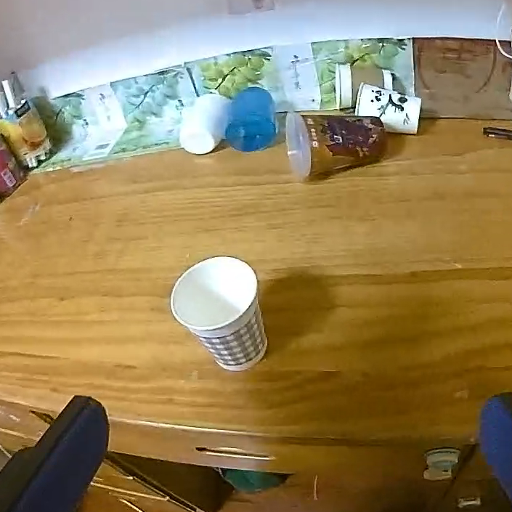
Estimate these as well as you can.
Question: Claim one: the brown cup located at (323, 144) sits left of the white cup located at (214, 305). Claim two: the brown cup located at (323, 144) sits right of the white cup located at (214, 305). Which claim is true, the second claim or the first claim?
Answer: the second claim

Question: When shrinking the frame from the left edge only, which survives the crop longest, the brown cup located at (323, 144) or the white cup located at (214, 305)?
Answer: the brown cup

